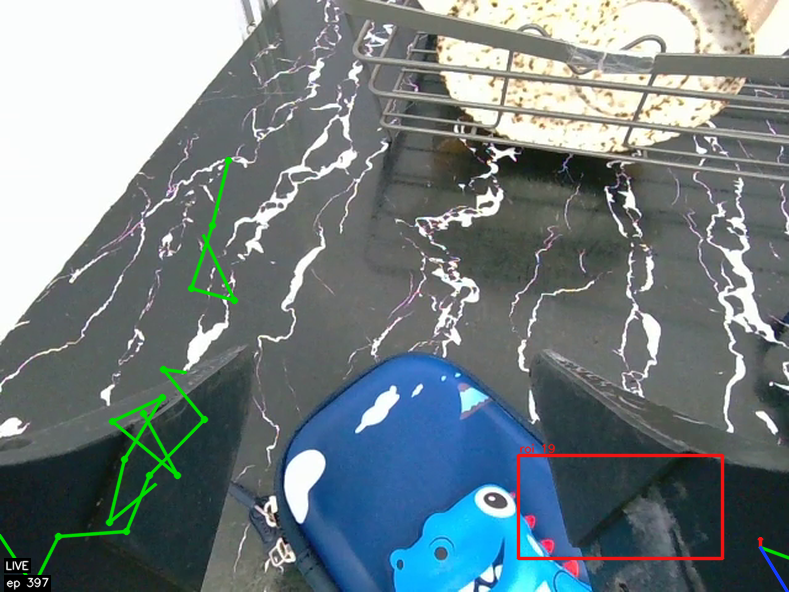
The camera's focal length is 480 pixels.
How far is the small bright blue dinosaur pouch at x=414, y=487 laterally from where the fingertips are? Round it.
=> That's 0.01 metres right.
